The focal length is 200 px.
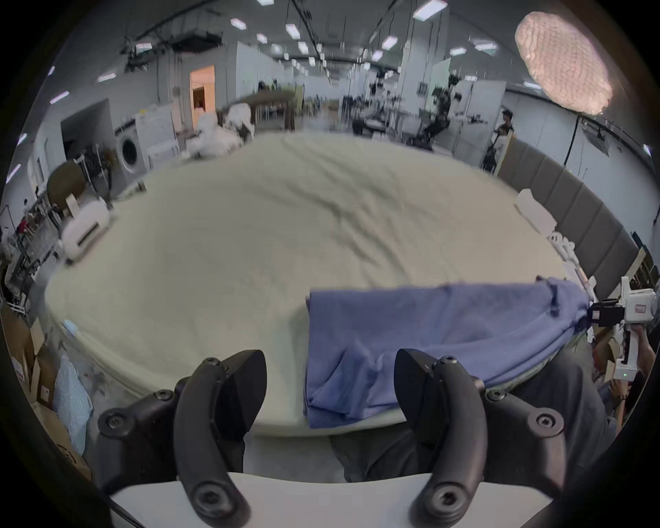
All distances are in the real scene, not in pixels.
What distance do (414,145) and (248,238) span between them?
288.9 cm

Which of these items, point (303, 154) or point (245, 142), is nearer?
point (303, 154)

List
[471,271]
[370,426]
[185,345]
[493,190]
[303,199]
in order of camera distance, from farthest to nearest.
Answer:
[493,190]
[303,199]
[471,271]
[185,345]
[370,426]

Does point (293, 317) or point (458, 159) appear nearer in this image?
point (293, 317)

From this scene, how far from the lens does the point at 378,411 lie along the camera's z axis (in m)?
0.130

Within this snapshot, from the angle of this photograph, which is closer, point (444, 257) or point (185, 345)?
point (185, 345)

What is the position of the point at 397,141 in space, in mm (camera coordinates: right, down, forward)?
(1392, -2573, 3390)

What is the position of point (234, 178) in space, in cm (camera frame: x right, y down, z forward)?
(-23.1, -20.5, 40.3)

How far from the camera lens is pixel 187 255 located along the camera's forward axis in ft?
0.754

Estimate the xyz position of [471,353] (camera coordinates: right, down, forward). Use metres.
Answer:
(0.144, 0.091, 0.151)

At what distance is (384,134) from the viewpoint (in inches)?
127.24

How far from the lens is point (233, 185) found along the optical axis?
37.8 centimetres

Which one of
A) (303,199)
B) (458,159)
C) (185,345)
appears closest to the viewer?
(185,345)

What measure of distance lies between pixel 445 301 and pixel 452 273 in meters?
0.078

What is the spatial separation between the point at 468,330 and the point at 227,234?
341 millimetres

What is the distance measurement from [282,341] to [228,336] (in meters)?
0.055

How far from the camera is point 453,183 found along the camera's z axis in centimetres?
56.0

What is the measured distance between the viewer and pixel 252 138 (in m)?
0.775

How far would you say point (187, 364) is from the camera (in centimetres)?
13.9

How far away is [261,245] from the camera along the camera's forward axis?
25.5 centimetres

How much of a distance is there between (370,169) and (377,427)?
0.560m

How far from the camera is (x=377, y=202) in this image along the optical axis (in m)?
0.365

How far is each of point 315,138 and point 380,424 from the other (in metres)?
0.974
